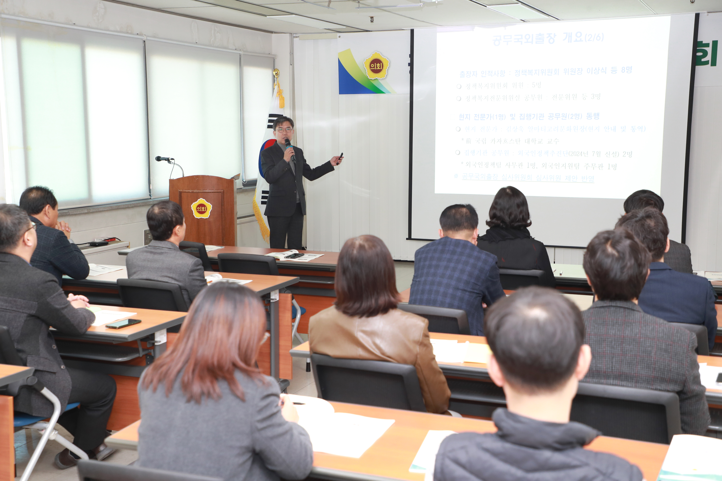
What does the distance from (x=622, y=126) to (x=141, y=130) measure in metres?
4.51

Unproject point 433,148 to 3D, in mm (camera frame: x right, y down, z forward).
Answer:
(787, -1003, 6879)

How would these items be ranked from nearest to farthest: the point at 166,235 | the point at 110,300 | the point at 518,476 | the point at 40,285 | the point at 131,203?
the point at 518,476 < the point at 40,285 < the point at 166,235 < the point at 110,300 < the point at 131,203

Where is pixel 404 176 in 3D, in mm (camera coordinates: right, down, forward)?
(496, -724, 7203)

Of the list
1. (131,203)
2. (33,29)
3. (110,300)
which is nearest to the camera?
(110,300)

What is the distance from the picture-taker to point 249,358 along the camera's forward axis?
138cm

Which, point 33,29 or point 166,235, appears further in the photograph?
point 33,29

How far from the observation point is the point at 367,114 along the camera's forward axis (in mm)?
7277

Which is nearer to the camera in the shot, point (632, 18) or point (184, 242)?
point (184, 242)

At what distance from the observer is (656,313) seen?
2.34 metres

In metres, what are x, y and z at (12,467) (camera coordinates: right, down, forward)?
(-1.22, 0.79, 2.22)

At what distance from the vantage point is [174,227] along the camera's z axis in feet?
10.7

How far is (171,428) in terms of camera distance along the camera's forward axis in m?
1.33

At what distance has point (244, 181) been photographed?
7.28m

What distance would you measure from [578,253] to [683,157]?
1.31 m

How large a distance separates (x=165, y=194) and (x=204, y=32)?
1.74m

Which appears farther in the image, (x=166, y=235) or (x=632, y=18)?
(x=632, y=18)

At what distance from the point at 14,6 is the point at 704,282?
4.71 m

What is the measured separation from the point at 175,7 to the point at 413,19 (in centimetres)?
224

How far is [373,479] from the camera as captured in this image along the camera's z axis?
1421mm

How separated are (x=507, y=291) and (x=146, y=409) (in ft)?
7.75

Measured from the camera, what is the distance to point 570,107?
6.25 m

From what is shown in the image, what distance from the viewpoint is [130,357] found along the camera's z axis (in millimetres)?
2768
